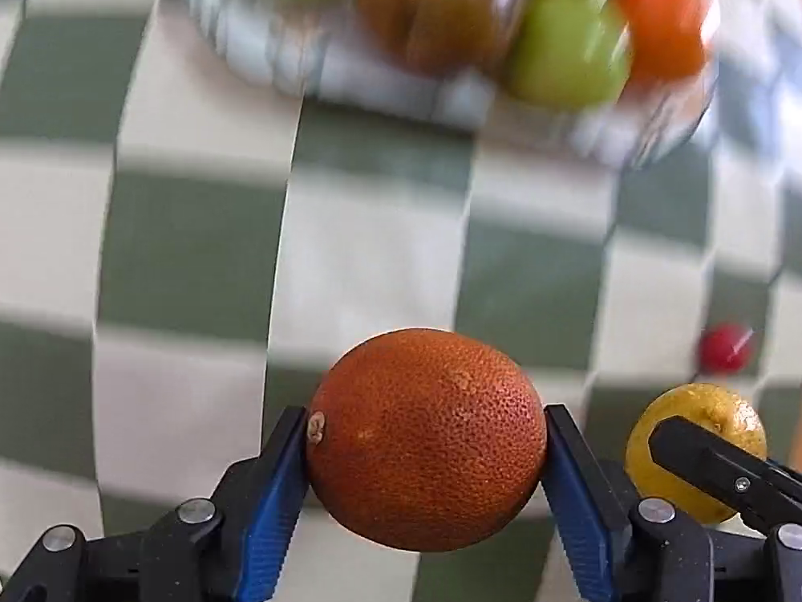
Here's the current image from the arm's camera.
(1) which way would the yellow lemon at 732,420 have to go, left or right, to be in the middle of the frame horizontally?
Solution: left
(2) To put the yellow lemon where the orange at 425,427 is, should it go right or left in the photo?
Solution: left
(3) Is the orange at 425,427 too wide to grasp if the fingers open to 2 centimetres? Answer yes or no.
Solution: yes
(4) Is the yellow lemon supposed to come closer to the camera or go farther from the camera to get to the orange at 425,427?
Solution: closer
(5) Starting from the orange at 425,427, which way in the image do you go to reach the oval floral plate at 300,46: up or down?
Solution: up
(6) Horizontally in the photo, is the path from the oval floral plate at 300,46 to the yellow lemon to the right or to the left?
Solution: right
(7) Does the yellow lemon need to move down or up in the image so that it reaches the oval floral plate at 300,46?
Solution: up
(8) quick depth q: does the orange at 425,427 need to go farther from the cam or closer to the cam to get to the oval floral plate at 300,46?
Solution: farther
